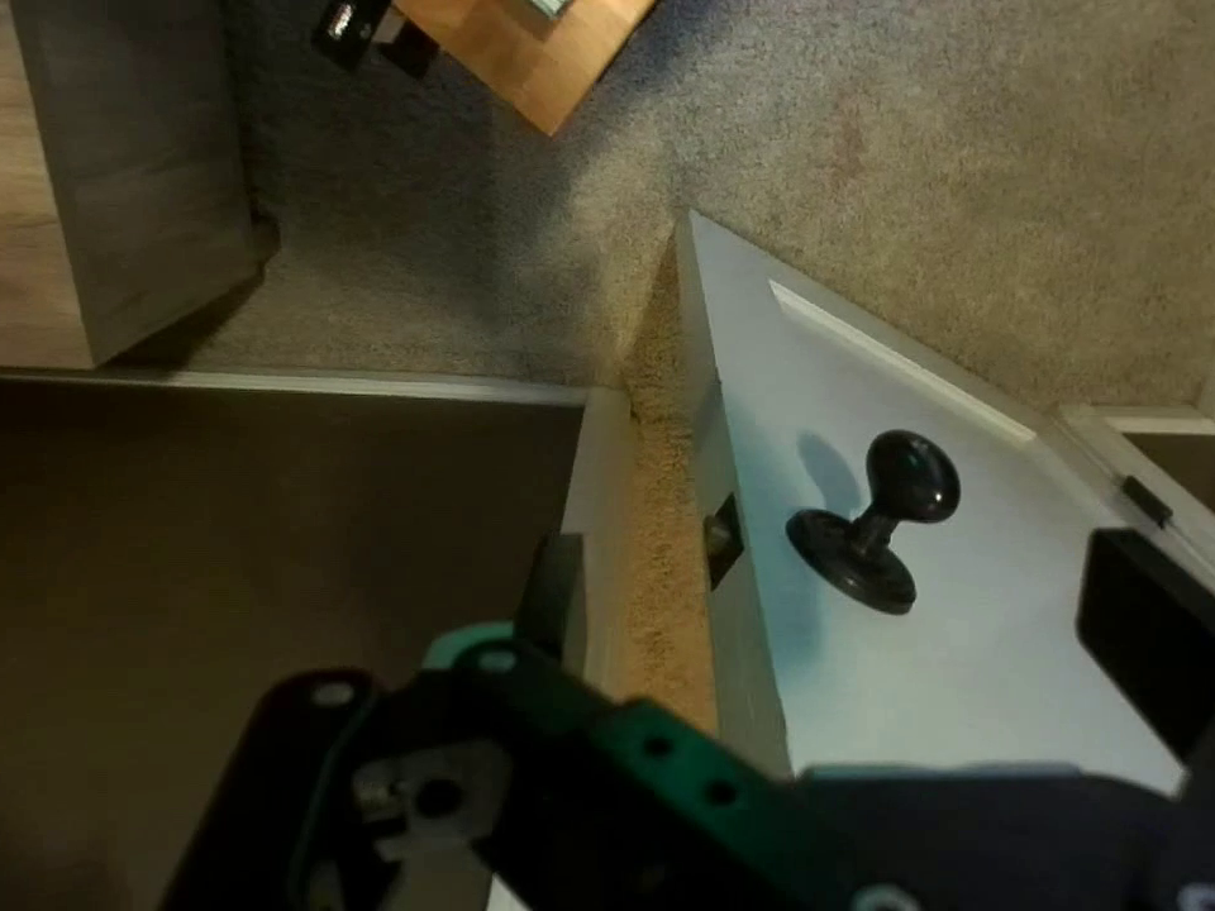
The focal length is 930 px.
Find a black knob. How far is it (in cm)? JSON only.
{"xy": [842, 545], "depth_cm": 43.3}
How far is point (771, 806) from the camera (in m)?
0.083
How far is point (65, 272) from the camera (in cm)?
81.6
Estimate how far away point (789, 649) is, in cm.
34.0
